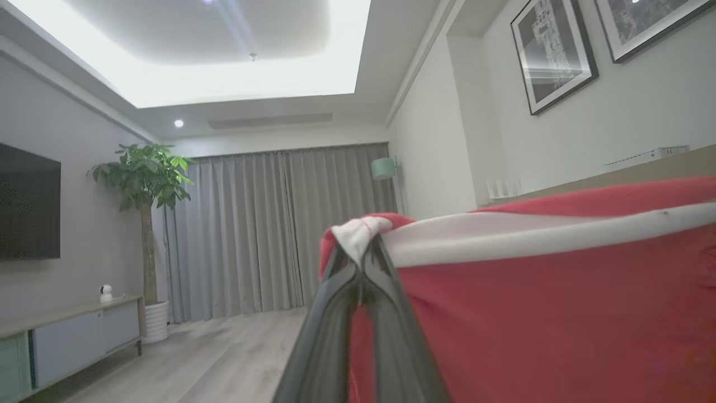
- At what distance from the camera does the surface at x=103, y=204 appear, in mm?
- 2403 millimeters
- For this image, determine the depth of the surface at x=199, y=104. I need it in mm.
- 2850 millimeters
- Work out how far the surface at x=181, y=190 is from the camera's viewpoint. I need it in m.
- 2.773 meters
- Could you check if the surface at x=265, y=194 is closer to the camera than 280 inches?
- yep
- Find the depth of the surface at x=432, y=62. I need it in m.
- 2.244 meters
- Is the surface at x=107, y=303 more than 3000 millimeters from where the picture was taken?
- nope
